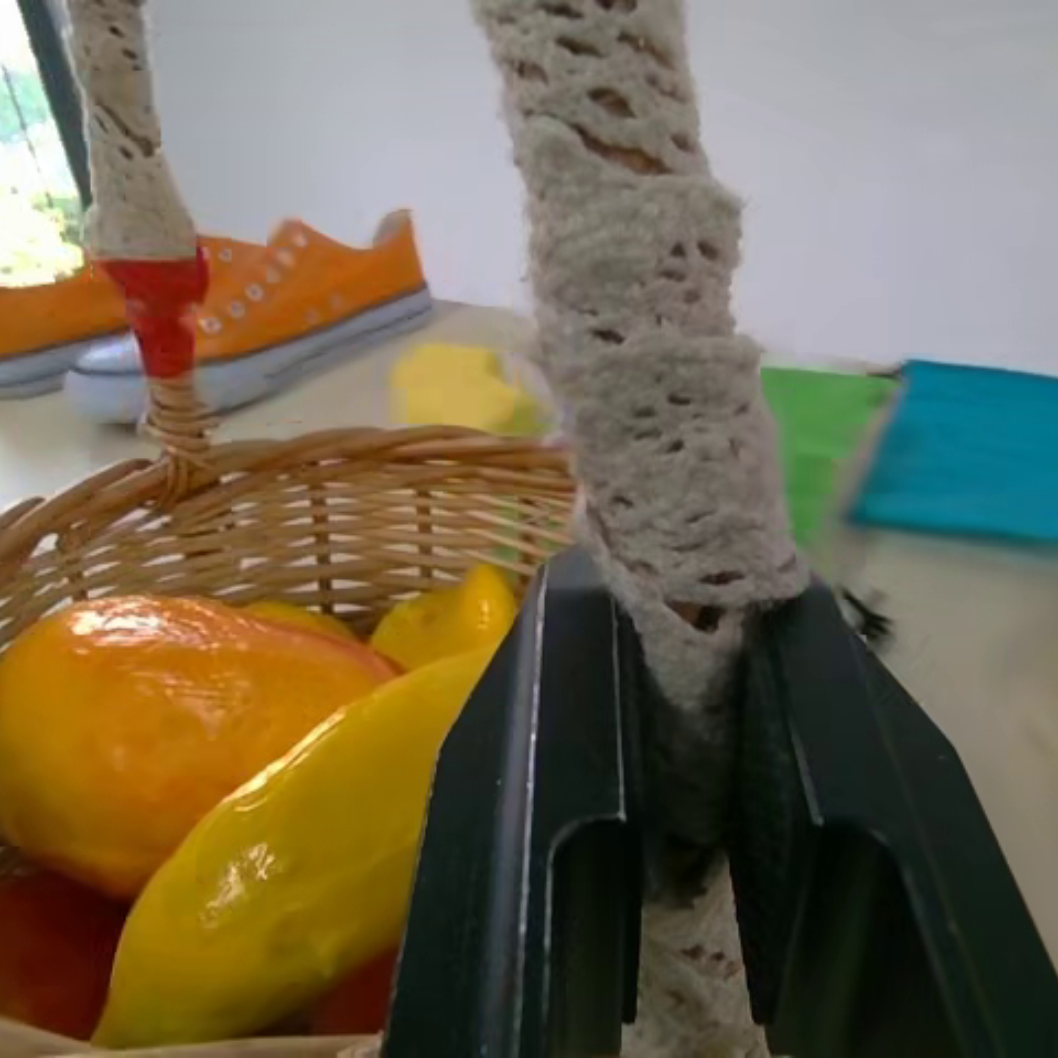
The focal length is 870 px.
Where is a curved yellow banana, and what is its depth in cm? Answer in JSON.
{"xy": [300, 862], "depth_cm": 14.8}
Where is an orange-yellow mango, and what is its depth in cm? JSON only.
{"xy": [146, 730], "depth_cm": 18.9}
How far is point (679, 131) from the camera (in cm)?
6.9
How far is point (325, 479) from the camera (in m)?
0.292
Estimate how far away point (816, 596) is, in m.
0.071
